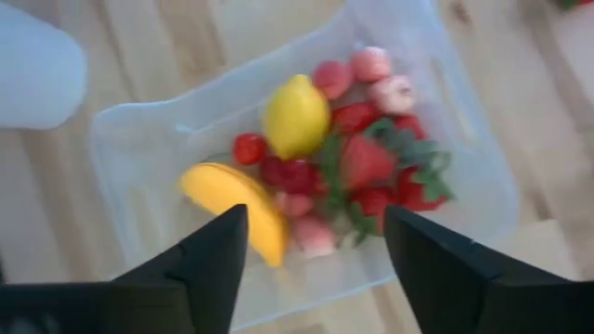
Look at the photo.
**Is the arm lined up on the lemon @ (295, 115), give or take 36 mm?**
yes

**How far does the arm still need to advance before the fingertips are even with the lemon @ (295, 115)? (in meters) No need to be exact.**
0.09

